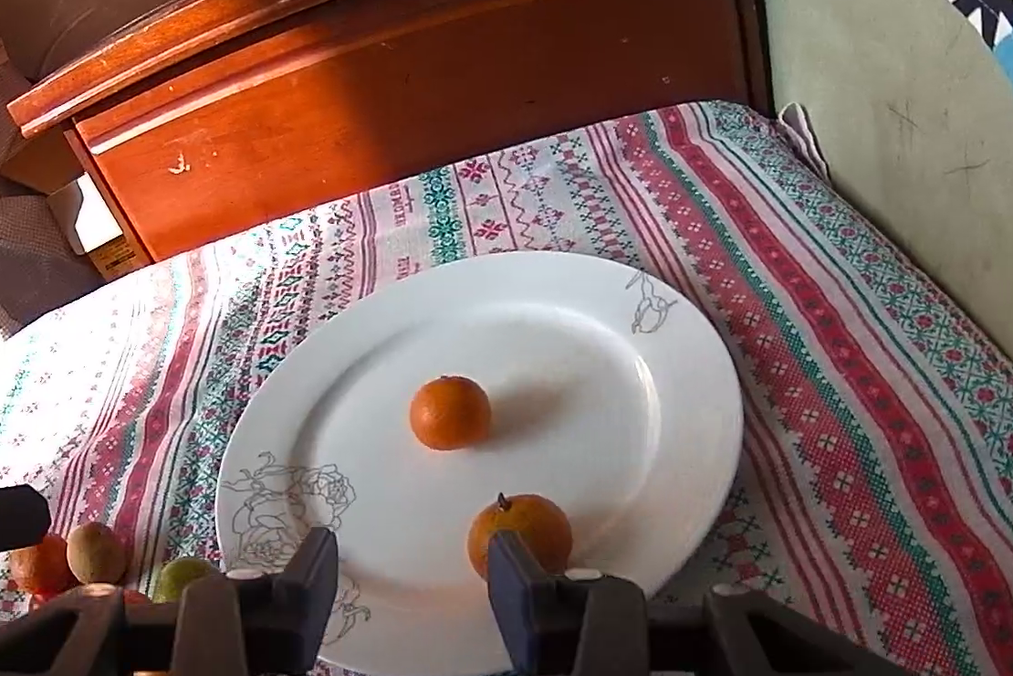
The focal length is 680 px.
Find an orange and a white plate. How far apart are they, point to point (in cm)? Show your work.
Orange: at (448, 407), depth ≈ 24.7 cm
White plate: at (610, 383), depth ≈ 25.4 cm
Gap across the image ≈ 6.4 cm
Depth gap = 25.4 - 24.7 = 0.7 cm
Total distance = √(gap across the image² + depth gap²) = √(6.4² + 0.7²) = 6.4 cm
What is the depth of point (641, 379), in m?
0.247
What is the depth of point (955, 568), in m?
0.146
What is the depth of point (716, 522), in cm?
20.0
